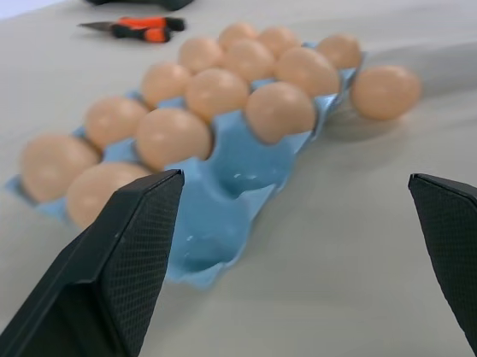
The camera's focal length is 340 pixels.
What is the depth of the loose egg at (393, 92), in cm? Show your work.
Actual span ≈ 4.9 cm
Edge pixels: (350, 92), (421, 92)
Span in pixels = 421 - 350 = 71 px
Distance from the camera = focal length * actual span / span in pixels = 340 * 4.9 / 71 = 23.5 cm
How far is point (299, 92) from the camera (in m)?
0.206
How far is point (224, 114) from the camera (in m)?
0.212
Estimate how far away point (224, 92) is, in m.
0.215
